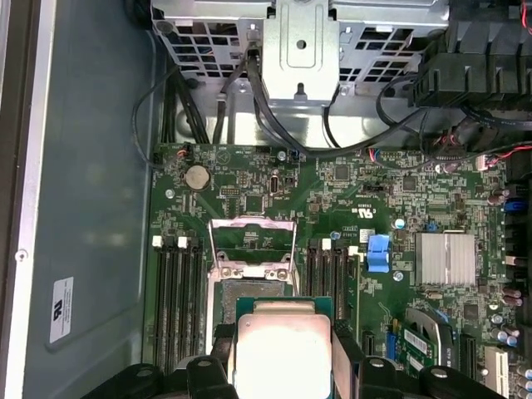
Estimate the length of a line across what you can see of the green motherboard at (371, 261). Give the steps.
True span ≈ 29.8 cm
Edges: (148, 257), (503, 264)
Span in the image = √((503 − 148)² + (264 − 257)²) = 355 px
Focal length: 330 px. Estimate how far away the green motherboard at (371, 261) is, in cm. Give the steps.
Distance = focal length × true span / span in the image = 330 × 29.8 / 355 = 27.7 cm
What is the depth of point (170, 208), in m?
0.281
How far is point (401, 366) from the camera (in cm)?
25.0
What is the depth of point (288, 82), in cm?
20.5
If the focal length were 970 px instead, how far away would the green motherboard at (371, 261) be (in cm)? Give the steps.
Distance = focal length × true span / span in the image = 970 × 29.8 / 355 = 81.4 cm
